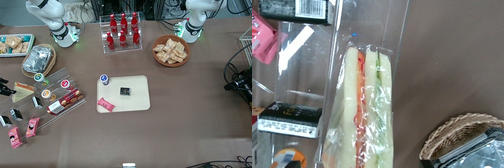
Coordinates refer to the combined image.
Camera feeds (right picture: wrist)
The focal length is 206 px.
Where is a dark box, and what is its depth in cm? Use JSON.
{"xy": [290, 119], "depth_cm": 25.9}
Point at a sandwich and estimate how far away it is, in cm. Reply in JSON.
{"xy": [362, 139], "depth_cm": 17.5}
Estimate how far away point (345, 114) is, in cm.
18.2
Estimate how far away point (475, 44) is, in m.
0.382
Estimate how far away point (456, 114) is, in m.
0.421
